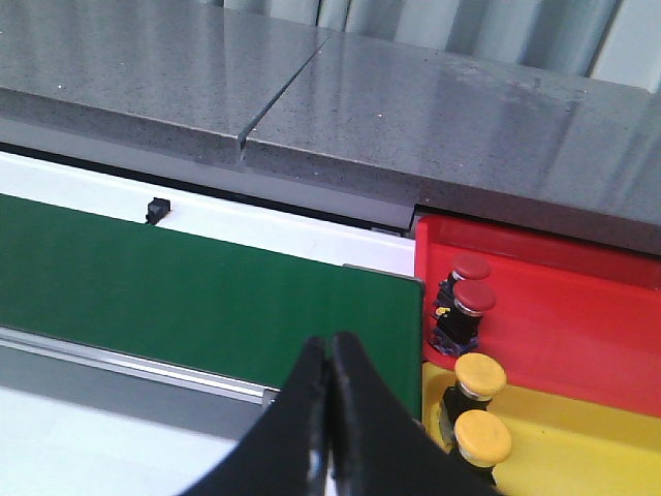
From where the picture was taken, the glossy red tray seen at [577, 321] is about 0.553 metres away.
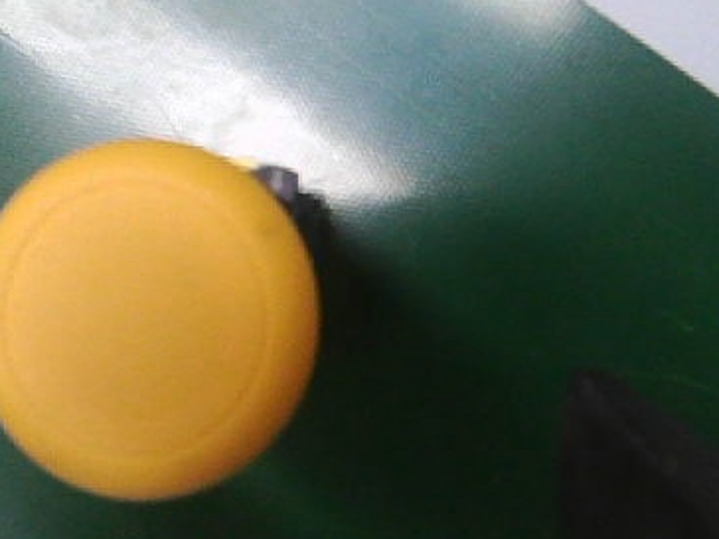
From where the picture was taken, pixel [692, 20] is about 0.247 metres away.
